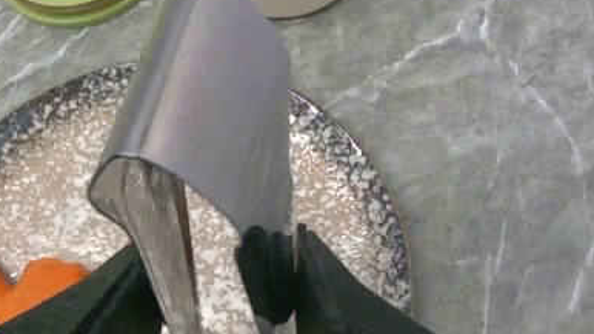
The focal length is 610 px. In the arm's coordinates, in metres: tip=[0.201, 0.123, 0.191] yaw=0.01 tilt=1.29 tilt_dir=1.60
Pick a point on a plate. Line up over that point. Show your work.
Plate: at (11, 200)
Going straight down, the gripper lands at: (228, 245)
Offset right in the image ≈ -0.147 m
Offset up in the image ≈ 0.081 m
Image right, in the arm's axes = (cos(yaw), sin(yaw)) = (cos(0.01), sin(0.01)) = (1.000, 0.010)
Image up, in the arm's axes = (-sin(yaw), cos(yaw)) = (-0.010, 1.000)
Move = offset right × image right + offset up × image up = -0.147 × (1.000, 0.010) + 0.081 × (-0.010, 1.000) = (-0.148, 0.080) m
Goal = tip + move = (0.201, 0.123) + (-0.148, 0.080) = (0.053, 0.203) m
Distance to move = √((-0.148)² + 0.080²) = 0.168 m
Lined up already (within 0.02 m)? 0.168 ≥ 0.02, so no
